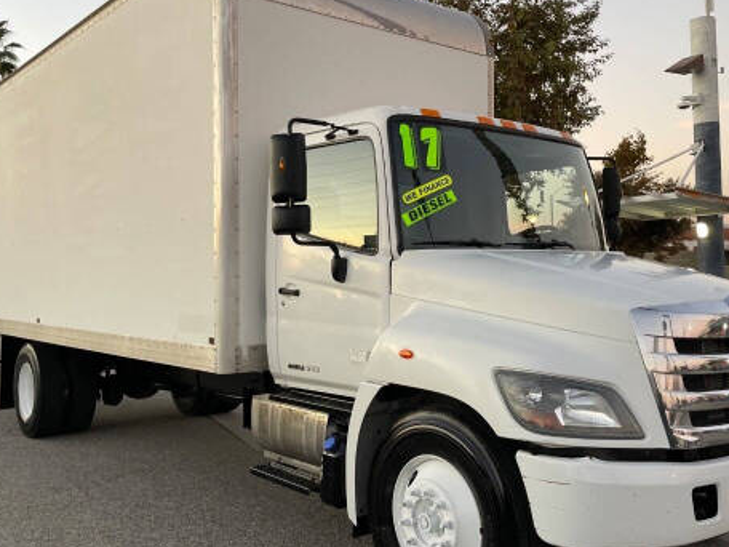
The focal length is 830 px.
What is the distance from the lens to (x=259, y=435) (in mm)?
5118

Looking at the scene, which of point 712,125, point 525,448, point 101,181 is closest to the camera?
point 525,448

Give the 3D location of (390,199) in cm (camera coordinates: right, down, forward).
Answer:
(14, -38, 430)

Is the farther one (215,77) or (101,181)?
(101,181)

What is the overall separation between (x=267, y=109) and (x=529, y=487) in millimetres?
2930

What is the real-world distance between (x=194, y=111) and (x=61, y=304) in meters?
2.90

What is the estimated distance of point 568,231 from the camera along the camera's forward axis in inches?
188

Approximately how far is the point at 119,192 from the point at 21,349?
10.2 feet

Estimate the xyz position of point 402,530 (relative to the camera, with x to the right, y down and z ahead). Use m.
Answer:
(0.18, 1.20, 3.89)

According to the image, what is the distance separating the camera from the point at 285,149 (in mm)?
4225

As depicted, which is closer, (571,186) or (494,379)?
(494,379)

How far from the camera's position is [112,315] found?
6495mm

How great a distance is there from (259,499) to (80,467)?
1956mm

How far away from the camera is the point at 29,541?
5141 mm

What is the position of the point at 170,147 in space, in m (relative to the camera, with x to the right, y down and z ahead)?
(-1.30, -0.84, 5.65)

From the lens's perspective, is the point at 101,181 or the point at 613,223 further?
the point at 101,181

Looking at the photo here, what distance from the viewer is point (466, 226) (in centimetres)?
440

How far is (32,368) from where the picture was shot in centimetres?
820

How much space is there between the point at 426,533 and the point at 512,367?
93cm

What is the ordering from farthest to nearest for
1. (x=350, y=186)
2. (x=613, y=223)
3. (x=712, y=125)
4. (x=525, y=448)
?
(x=712, y=125) → (x=613, y=223) → (x=350, y=186) → (x=525, y=448)

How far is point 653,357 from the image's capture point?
131 inches

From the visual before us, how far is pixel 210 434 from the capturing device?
27.6ft

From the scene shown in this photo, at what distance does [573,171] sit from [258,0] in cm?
221
